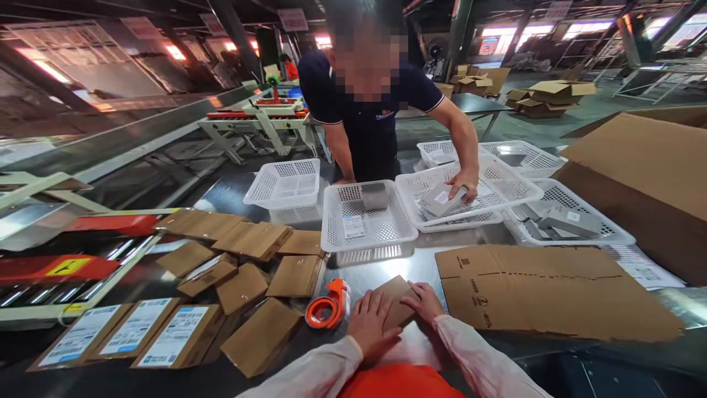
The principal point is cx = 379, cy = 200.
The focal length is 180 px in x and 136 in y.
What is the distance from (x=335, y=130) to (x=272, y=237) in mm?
607

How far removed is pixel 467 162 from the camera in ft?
1.99

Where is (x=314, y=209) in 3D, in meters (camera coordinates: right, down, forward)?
(-0.330, 0.062, 0.886)

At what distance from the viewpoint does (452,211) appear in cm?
66.5

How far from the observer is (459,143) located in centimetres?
62.2

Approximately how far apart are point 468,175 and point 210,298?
1015 millimetres

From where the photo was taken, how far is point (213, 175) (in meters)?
2.43

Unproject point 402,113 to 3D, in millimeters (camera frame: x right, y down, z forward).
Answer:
(292, -1452, 2210)

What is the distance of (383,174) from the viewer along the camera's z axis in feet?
4.16

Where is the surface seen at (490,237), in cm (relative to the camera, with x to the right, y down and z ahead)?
(47.5, 21.0, 75.1)

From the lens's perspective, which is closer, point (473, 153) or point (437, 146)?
point (473, 153)

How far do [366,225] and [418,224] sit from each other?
0.783ft

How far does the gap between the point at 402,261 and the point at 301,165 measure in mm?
1707

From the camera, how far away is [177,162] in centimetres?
250.9

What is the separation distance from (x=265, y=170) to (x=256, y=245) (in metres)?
0.62

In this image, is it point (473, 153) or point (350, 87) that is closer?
point (350, 87)

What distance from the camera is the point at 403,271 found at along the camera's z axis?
2042 mm

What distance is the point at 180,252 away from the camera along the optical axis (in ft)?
2.00

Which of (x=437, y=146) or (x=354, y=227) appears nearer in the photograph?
(x=354, y=227)

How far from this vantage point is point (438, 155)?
1.11 m

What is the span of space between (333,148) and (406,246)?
2.092ft
